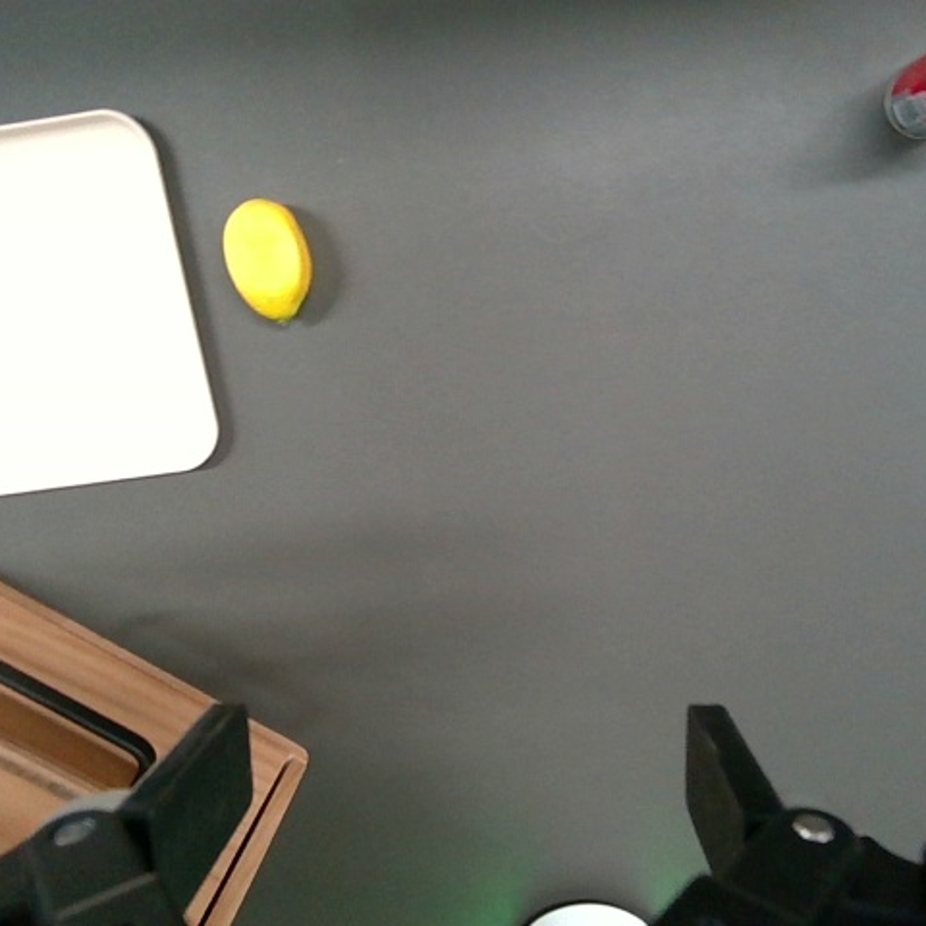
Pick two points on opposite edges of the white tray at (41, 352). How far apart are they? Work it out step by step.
Real span ≈ 27.3 cm
Edges: (3, 125), (51, 486)
Span in the image = √((51 − 3)² + (486 − 125)²) = 364 px
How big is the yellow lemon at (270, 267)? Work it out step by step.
Real span ≈ 8.7 cm
Edges: (248, 200), (289, 321)
Span in the image = √((289 − 248)² + (321 − 200)²) = 128 px
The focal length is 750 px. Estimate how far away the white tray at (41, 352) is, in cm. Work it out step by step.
Depth = focal length × real span / span in the image = 750 × 27.3 / 364 = 56.2 cm
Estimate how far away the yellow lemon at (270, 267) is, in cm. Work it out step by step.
Depth = focal length × real span / span in the image = 750 × 8.7 / 128 = 51.0 cm
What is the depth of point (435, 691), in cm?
63.9
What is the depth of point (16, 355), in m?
0.576
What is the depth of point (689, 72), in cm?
52.4
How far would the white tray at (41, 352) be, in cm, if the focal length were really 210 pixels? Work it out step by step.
Depth = focal length × real span / span in the image = 210 × 27.3 / 364 = 15.8 cm
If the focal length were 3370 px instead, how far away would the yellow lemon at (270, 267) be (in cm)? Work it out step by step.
Depth = focal length × real span / span in the image = 3370 × 8.7 / 128 = 229.1 cm
